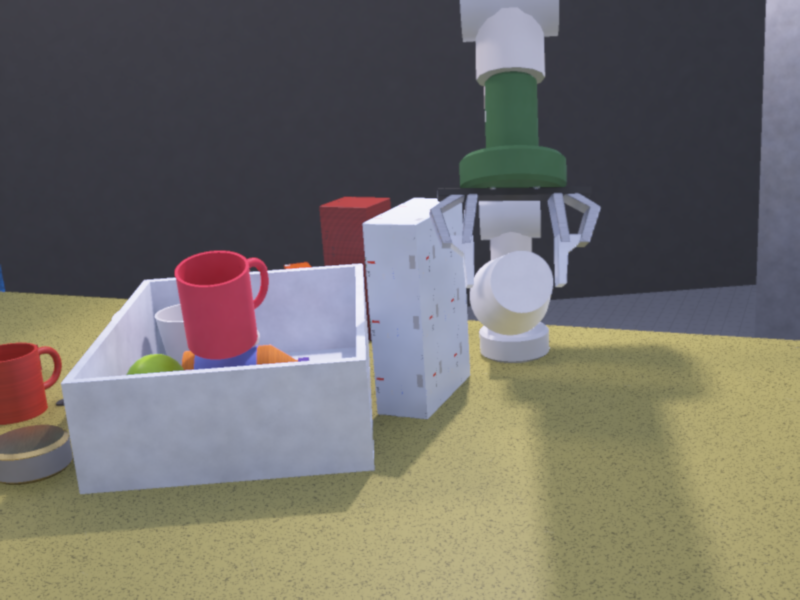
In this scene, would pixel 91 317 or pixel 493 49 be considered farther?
pixel 91 317

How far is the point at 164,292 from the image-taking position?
4.405 feet

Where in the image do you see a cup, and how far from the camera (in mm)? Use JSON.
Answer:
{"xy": [512, 293], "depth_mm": 717}

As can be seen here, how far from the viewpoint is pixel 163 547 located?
88.0cm

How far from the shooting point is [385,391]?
1.131 meters

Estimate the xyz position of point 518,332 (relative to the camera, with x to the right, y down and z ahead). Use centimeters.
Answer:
(9.6, 2.6, 79.3)

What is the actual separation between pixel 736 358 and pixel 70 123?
311.3 cm

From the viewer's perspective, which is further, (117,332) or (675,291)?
(675,291)

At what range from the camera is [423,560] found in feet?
2.721

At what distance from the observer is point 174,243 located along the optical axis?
3.892 metres

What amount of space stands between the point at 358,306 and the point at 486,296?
428 millimetres

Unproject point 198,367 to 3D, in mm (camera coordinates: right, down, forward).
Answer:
(-240, 81, 1168)

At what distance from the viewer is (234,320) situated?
110.4cm

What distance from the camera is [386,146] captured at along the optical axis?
3.820 m

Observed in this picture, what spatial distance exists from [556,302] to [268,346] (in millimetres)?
2902

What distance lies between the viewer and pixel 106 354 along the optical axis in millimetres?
1098

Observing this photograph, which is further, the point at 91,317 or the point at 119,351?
the point at 91,317

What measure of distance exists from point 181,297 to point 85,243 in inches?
116.58
